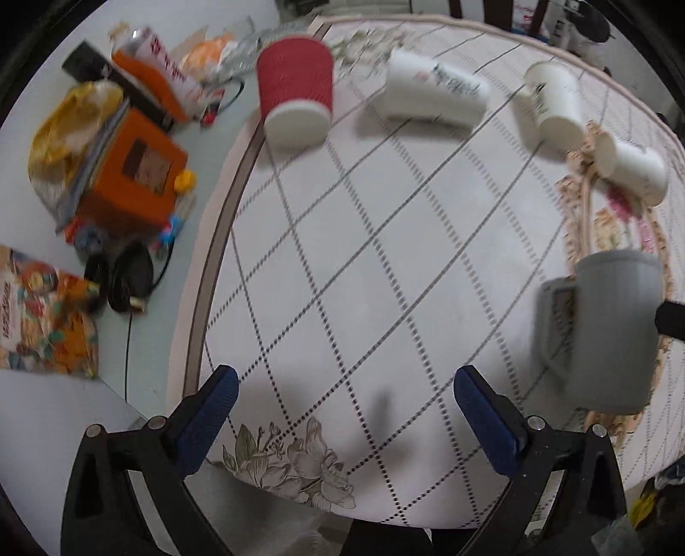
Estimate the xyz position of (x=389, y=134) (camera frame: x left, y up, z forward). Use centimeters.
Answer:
(-4.3, 14.8, 21.7)

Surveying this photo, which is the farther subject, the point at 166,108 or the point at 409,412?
the point at 166,108

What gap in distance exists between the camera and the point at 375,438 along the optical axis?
17.3 cm

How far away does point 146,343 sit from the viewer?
0.241 meters

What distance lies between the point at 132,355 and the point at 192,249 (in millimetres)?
163

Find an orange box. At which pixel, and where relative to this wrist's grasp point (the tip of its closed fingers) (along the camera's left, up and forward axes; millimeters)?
(133, 180), offset (225, 152, 64)

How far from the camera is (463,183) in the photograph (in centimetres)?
19.4

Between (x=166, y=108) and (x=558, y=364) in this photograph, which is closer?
(x=558, y=364)

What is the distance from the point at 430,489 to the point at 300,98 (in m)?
0.337

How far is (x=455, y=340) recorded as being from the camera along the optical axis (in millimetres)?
175

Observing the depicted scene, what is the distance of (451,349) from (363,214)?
12.4 cm

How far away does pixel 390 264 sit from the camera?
0.195m

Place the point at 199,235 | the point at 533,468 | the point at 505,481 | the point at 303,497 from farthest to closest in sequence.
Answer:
1. the point at 199,235
2. the point at 303,497
3. the point at 505,481
4. the point at 533,468

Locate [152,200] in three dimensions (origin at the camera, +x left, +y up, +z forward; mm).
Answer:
(217, 101, 227)

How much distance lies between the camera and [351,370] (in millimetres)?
186

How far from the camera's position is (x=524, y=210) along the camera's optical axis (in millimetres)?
179

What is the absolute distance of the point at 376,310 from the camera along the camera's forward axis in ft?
0.626

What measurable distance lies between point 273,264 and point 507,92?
1.096 ft
